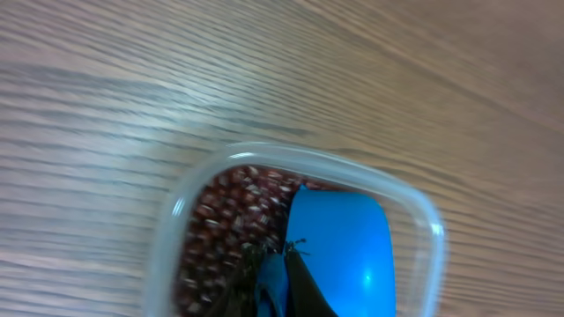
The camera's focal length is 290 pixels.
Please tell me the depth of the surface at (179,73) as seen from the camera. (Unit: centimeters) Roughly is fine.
19 centimeters
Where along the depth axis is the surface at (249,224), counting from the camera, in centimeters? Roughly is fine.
21 centimeters
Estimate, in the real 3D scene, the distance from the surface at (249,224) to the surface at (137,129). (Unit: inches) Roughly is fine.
4 inches
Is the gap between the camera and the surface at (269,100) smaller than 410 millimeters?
yes
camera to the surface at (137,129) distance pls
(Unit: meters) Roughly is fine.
0.18 meters
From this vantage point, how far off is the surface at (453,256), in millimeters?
270 millimeters
